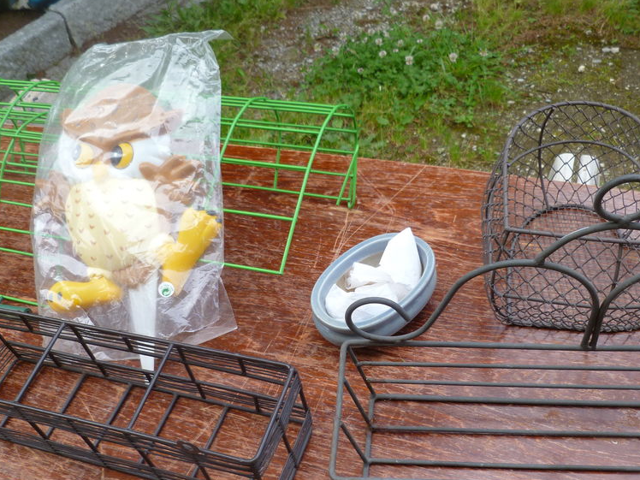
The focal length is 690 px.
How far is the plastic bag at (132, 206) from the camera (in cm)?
77.8
